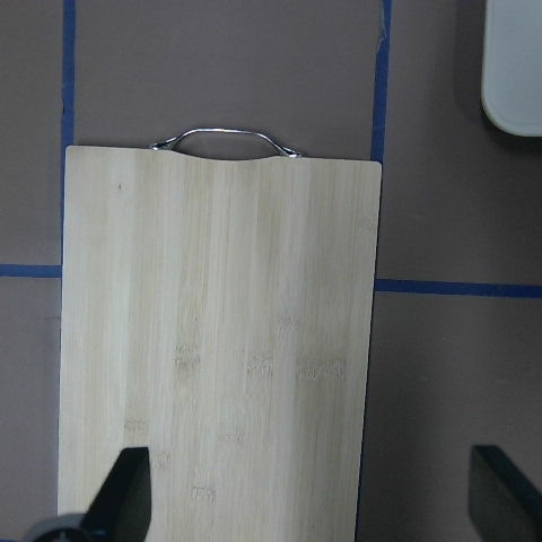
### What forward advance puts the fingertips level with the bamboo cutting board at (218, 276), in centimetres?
About 25.1 centimetres.

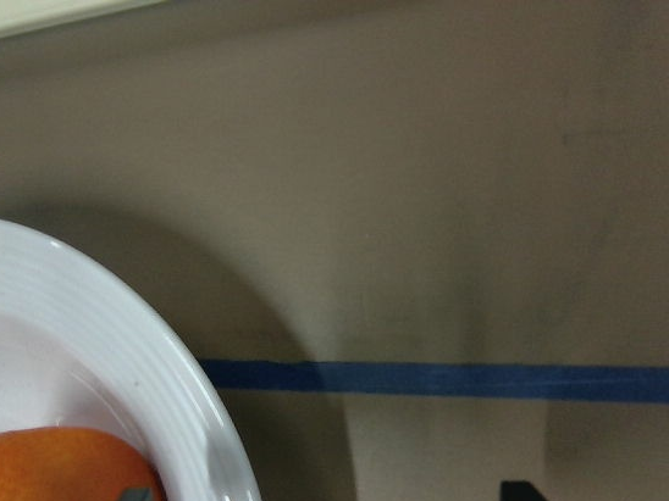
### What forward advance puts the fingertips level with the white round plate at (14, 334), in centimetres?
About 3.5 centimetres.

